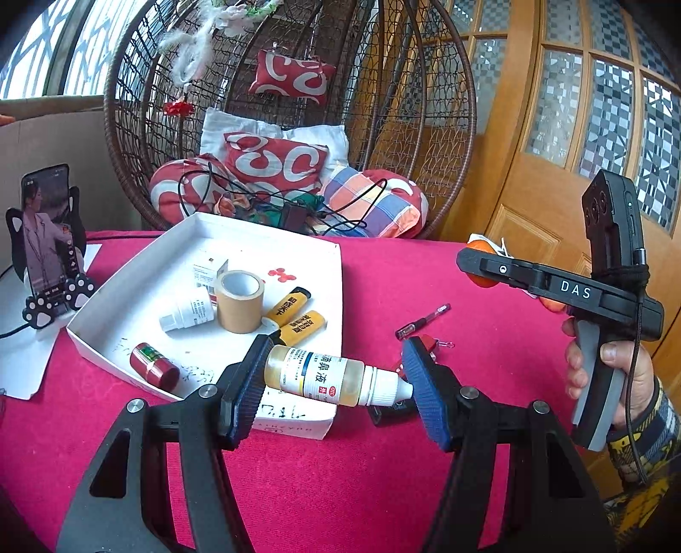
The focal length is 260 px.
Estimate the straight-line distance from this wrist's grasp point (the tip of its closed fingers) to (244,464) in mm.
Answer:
126

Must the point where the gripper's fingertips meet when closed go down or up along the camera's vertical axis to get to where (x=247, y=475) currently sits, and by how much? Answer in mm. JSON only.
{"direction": "down", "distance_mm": 109}

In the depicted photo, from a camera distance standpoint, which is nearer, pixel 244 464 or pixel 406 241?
pixel 244 464

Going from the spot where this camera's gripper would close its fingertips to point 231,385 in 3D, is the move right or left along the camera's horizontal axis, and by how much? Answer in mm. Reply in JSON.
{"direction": "left", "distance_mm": 34}

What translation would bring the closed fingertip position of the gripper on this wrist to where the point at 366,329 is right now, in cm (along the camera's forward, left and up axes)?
(19.0, -3.8, -2.9)

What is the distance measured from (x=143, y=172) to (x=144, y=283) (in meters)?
0.36

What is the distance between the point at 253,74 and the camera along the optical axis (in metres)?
0.75

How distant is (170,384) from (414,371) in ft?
0.63

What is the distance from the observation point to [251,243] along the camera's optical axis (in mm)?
412

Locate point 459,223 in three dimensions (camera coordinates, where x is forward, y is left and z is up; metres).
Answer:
(0.819, -0.425, 0.187)

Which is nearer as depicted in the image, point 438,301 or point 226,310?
point 226,310

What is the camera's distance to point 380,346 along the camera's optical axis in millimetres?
300

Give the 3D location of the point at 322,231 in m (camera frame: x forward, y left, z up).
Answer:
(0.635, 0.035, 0.115)

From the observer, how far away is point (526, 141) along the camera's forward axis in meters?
0.58

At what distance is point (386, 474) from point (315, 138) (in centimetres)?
103.0

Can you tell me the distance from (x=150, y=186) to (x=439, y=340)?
58.6cm

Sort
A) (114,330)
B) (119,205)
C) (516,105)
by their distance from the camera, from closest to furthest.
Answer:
(114,330)
(516,105)
(119,205)

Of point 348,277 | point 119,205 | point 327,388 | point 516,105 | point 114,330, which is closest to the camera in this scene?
point 327,388

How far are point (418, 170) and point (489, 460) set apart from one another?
2.981 ft

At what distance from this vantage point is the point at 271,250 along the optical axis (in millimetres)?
417

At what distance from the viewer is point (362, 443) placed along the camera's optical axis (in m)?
0.19

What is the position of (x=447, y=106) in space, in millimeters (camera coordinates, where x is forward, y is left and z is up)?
(679, -371, 576)

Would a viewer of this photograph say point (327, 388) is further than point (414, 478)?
No

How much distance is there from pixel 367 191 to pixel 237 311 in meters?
0.56

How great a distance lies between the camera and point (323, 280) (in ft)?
1.27

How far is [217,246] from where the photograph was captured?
1.283 feet

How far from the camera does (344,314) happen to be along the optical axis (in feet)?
1.10
